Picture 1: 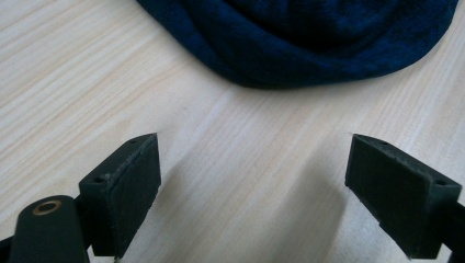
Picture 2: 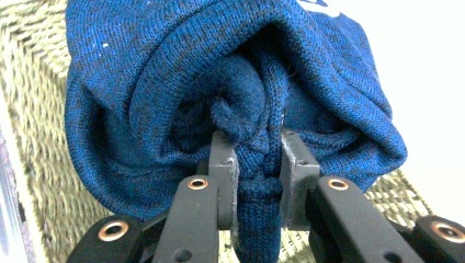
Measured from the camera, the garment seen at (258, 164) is 9 cm away.
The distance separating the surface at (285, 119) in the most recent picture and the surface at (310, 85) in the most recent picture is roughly 2 cm.
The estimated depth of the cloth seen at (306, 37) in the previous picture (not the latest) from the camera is 13 cm.
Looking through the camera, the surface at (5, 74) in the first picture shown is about 14 cm away.
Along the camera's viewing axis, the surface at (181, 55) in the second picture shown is 7 cm out.
